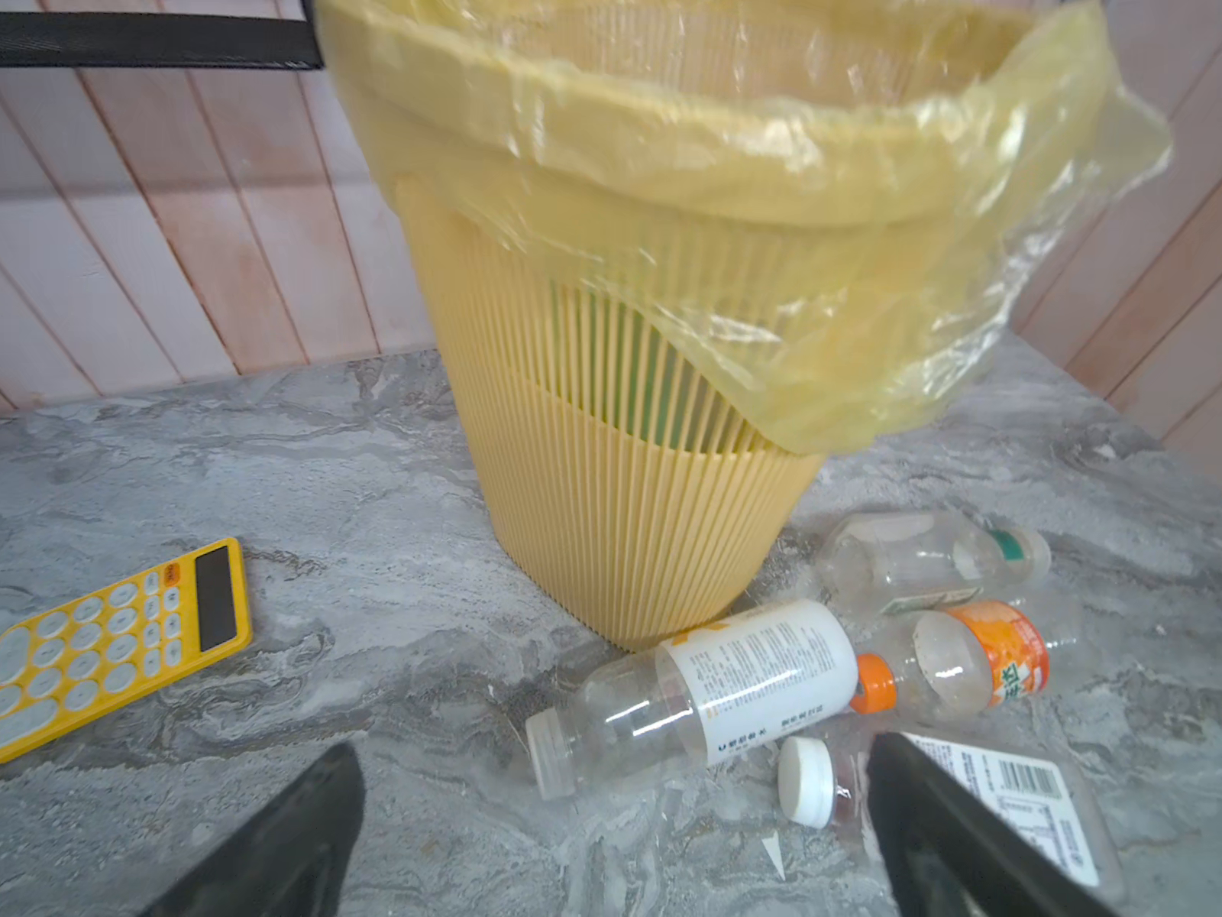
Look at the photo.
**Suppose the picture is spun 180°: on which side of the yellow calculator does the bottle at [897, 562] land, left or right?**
left

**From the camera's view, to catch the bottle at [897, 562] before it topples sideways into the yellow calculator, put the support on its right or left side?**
left

